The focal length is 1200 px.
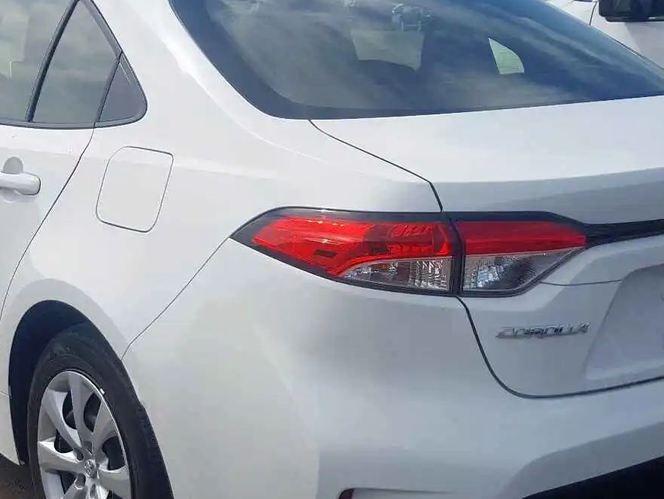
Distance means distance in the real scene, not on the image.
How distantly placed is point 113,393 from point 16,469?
135 centimetres

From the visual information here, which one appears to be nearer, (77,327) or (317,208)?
(317,208)

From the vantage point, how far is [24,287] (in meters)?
3.00

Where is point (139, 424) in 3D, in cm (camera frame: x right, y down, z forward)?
(-43, 39, 265)

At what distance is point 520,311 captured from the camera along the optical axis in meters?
2.30

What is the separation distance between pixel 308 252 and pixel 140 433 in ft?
2.11

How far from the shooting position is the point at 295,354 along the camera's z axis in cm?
232

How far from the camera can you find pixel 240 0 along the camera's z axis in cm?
308

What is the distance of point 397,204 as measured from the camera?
7.47ft

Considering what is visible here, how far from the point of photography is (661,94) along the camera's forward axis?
314 centimetres

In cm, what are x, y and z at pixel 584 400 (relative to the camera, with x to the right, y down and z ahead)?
(50, 30, 236)

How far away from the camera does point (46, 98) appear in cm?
322

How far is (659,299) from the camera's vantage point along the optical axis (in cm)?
249

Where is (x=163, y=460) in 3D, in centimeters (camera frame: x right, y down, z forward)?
(-37, 46, 261)

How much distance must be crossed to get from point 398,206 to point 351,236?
0.35ft

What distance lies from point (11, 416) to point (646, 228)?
175 centimetres

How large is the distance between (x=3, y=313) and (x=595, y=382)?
61.8 inches

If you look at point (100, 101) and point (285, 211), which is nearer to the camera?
point (285, 211)

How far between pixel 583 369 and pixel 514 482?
0.27 m

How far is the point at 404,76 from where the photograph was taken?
2.90 m

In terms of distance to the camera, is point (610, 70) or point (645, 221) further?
point (610, 70)
